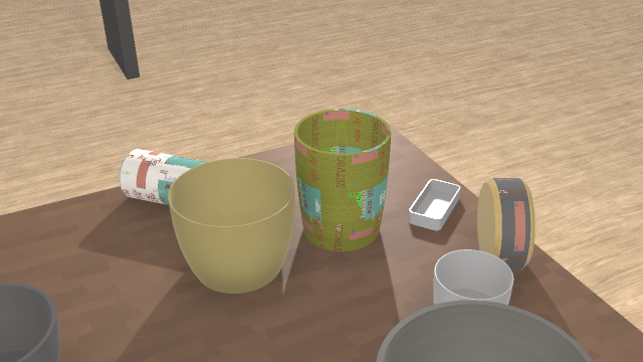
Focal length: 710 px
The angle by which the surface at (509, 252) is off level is 88 deg.
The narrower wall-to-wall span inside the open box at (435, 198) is 3.2cm.
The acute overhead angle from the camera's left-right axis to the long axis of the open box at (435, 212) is 63 deg.
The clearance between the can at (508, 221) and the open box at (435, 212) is 3.7cm.
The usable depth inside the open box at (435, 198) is 1.3cm.
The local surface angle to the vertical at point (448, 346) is 31 deg.
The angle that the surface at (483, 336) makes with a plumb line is 27 deg.
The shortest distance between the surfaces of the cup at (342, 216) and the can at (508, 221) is 9.0cm.
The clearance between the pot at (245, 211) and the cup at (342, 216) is 1.4cm.
